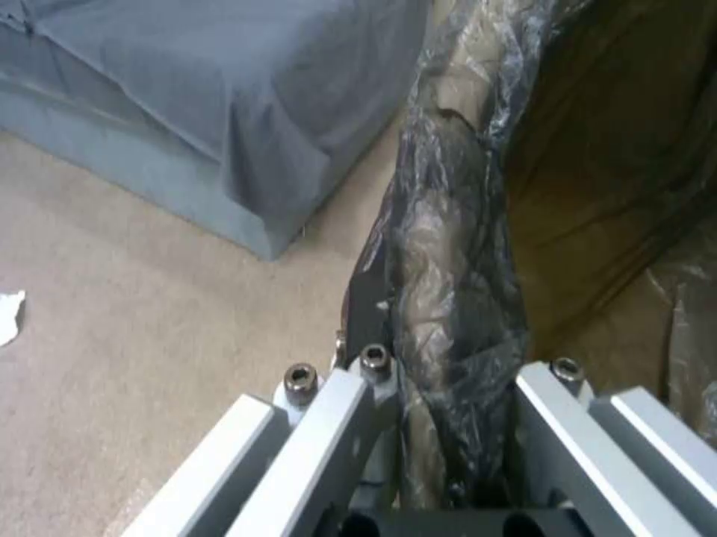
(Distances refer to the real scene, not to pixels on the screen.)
**Question:** Please determine how far apart point (357, 63) and point (202, 145) are. A rough figure will do. Spell it out.
**Answer:** Thirty centimetres

**Question:** Tell me the distance between the camera and point (357, 63). A rough figure will do. Spell it out.
**Answer:** Sixty-seven centimetres

**Question:** Which is farther out, point (83, 89) or point (195, 380)?
**Answer:** Point (83, 89)

**Question:** What's the z-distance of point (187, 117) from the camera? A rough figure will do. Spell it out.
**Answer:** Fifty-five centimetres

**Question:** Which one is more in the foreground, point (202, 145) or point (51, 139)?
**Answer:** Point (202, 145)

